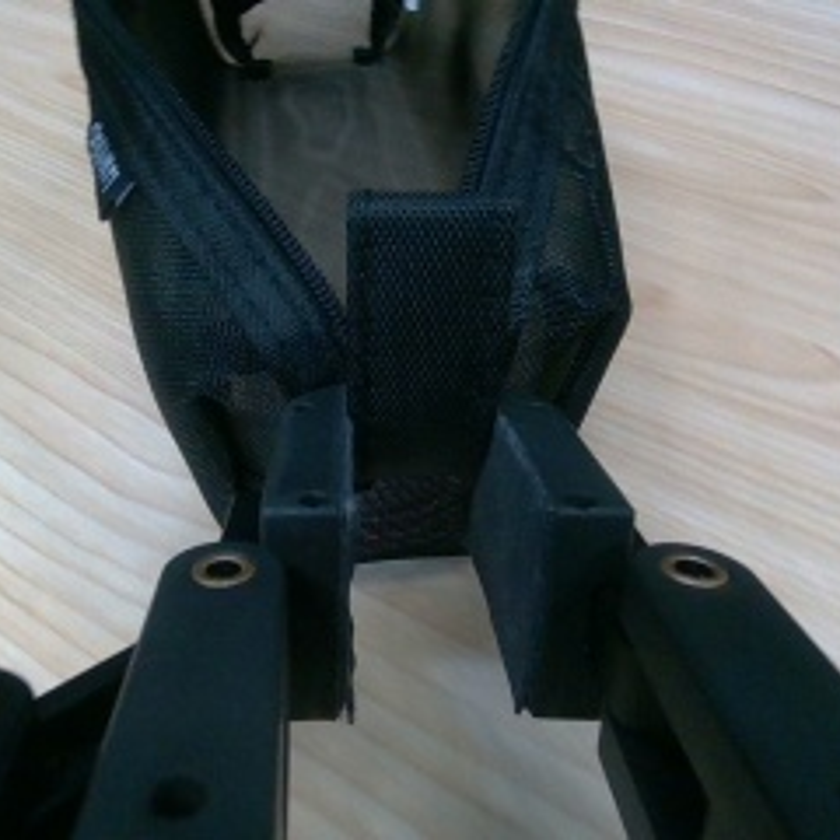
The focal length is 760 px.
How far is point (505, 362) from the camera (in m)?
0.09
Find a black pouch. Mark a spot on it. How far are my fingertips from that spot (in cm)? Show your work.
Where the fingertips would meet: at (398, 463), depth: about 11.2 cm
Black pouch: at (362, 271), depth: about 8.2 cm
Ahead = object depth - fingertip depth = 8.2 - 11.2 = -3.0 cm
Right of the fingertips: about -0.6 cm
Down from the fingertips: about -2.2 cm
Total distance = sqrt(ahead^2 + right^2 + down^2) = sqrt((-3.0)^2 + (-0.6)^2 + (-2.2)^2) = 3.8 cm
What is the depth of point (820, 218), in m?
0.20
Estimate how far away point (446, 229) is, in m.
0.08
